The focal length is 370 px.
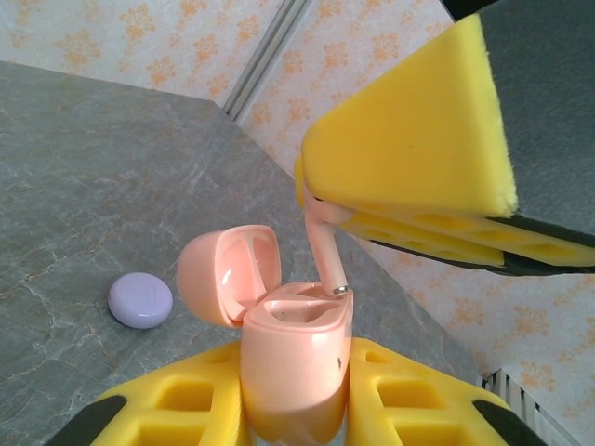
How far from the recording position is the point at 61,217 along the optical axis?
1.057 feet

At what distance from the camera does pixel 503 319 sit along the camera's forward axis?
0.614 m

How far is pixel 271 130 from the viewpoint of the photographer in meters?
0.789

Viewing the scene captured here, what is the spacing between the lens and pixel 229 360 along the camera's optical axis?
0.262 ft

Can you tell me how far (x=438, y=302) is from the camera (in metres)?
0.663

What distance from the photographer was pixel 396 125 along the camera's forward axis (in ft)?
0.222

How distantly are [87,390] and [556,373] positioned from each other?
2.215 ft

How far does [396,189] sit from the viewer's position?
0.221 ft

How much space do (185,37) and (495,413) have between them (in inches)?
26.95

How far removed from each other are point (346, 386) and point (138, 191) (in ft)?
1.281

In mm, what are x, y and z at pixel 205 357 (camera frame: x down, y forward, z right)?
(30, 81, -19)

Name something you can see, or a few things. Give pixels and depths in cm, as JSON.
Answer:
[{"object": "salmon-pink earbud", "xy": [321, 237], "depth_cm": 8.9}, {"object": "hinged lid", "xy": [227, 273], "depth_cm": 7.8}, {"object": "pink charging case", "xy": [297, 362], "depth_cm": 6.5}, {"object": "closed lavender disc", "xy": [140, 299], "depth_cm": 28.4}]

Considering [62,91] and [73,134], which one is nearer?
[73,134]

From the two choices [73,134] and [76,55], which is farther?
[76,55]

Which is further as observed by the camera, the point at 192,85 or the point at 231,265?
the point at 192,85

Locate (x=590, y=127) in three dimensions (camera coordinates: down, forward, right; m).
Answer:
(-0.016, 0.060, 0.050)

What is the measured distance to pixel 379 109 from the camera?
0.228ft

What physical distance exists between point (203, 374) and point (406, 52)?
679 mm
